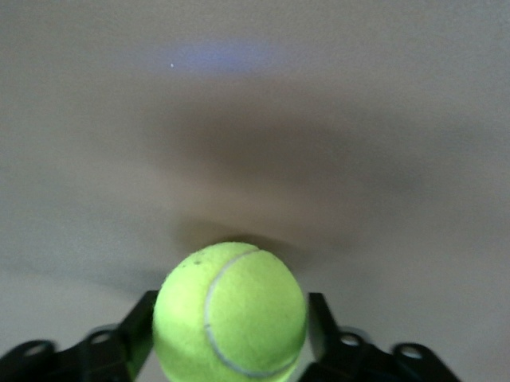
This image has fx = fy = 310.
Estimate the distance between the camera and the tennis ball located at (229, 311).
Roughly 4 in from the viewpoint.

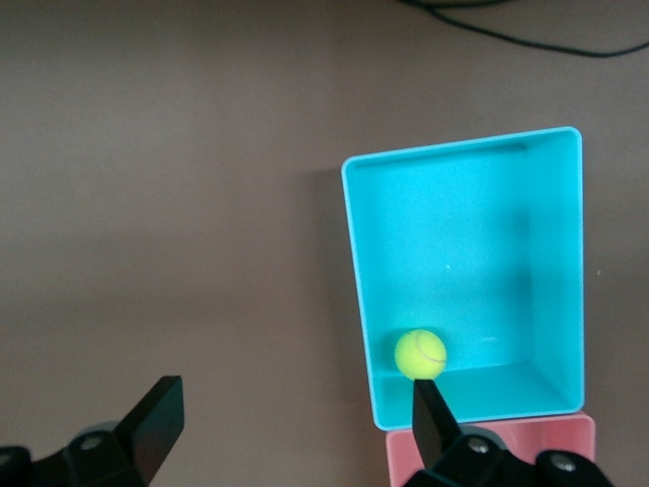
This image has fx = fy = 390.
Estimate the distance between the camera and the ball located at (422, 355).
Roughly 19 in from the viewpoint.

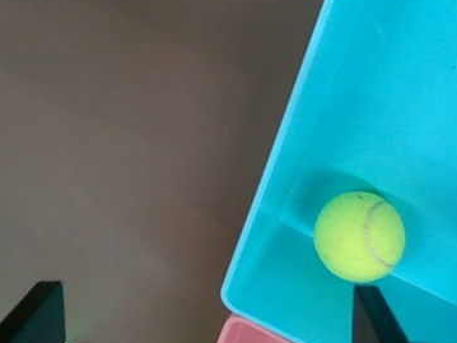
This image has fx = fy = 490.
Estimate the distance between the camera and the ball located at (360, 235).
Roughly 13 in from the viewpoint.

